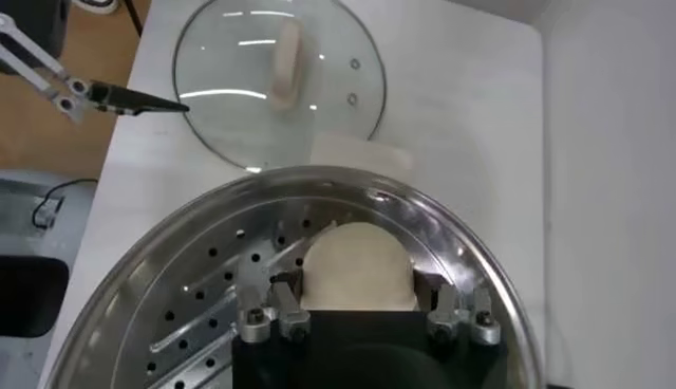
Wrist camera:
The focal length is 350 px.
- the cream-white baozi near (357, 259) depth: 22.0 centimeters.
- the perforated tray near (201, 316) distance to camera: 25.9 centimeters.
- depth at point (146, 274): 24.5 centimeters.
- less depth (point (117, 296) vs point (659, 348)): Point (117, 296).
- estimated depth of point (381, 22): 51.4 centimeters.
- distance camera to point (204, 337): 25.6 centimeters.
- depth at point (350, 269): 21.7 centimeters.
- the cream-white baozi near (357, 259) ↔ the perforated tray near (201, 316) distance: 13.2 centimeters.
